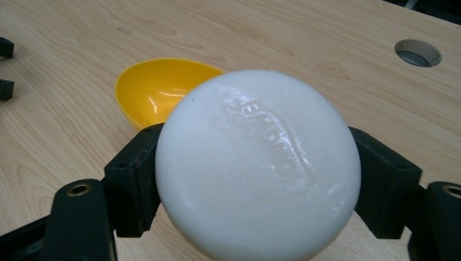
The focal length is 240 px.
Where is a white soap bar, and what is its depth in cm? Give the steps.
Location: (258, 160)
Edge pixels: (156, 165), (359, 165)
Size in the image = 359 − 156 = 203 px
Physical size ≈ 6.3 cm
Depth = focal length × physical size / size in the image = 240 × 6.3 / 203 = 7.4 cm
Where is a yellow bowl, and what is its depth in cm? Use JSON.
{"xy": [154, 84], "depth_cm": 20.9}
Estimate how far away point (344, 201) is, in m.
0.067
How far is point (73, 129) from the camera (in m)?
0.234
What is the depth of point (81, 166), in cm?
21.2
